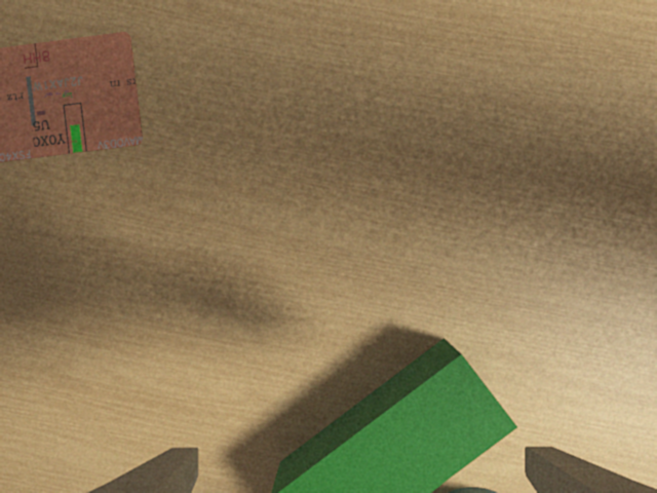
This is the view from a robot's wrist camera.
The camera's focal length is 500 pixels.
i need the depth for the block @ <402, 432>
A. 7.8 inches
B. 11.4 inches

A.

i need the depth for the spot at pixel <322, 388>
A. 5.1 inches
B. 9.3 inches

B.

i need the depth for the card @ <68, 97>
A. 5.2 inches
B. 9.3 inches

B.

